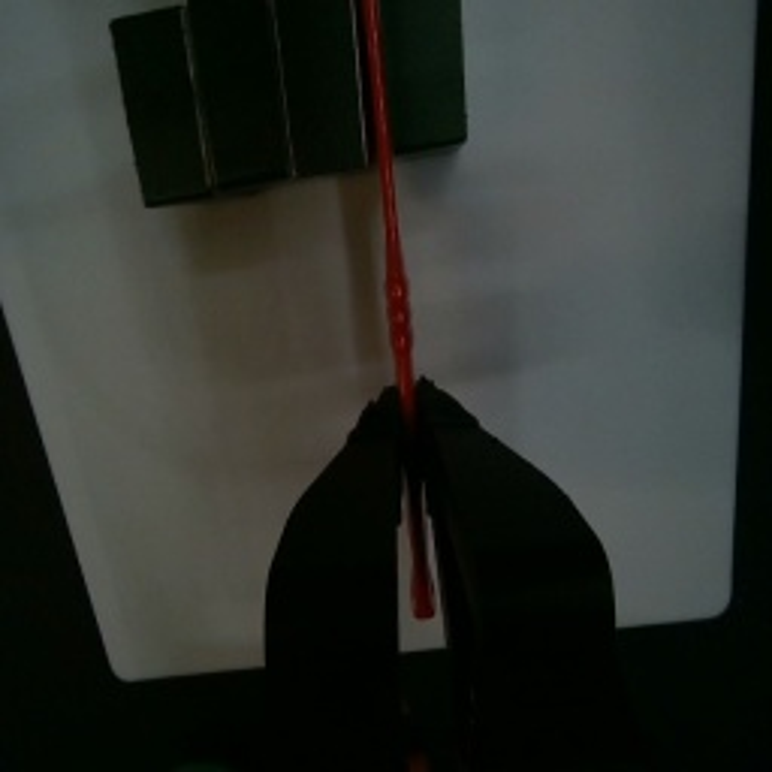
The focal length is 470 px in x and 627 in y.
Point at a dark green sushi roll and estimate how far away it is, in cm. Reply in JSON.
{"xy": [294, 101], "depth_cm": 11.4}
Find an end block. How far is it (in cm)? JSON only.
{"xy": [426, 85], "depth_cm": 11.4}
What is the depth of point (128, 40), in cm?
11.7
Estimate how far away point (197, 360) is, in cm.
18.4
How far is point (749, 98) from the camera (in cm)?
15.0
